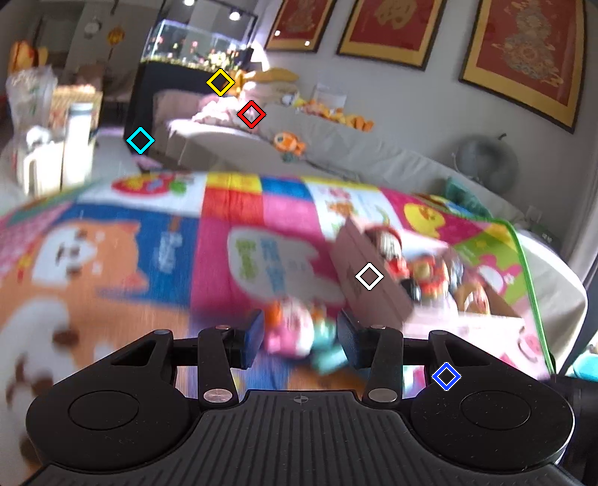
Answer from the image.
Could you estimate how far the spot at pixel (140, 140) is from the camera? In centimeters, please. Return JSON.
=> {"answer_cm": 183.7}
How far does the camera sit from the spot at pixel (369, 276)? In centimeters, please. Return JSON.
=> {"answer_cm": 26.7}
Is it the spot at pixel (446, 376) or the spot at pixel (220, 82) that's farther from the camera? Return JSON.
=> {"answer": "spot at pixel (220, 82)"}
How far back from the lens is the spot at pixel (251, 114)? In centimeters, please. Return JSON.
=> {"answer_cm": 181.4}
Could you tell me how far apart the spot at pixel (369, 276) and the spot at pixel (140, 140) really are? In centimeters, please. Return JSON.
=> {"answer_cm": 223.4}
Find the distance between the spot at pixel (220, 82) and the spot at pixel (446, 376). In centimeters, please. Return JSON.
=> {"answer_cm": 248.9}
